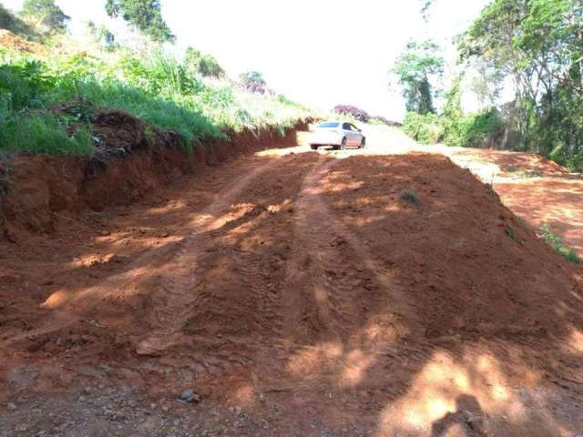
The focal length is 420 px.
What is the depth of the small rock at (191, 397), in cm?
256.4
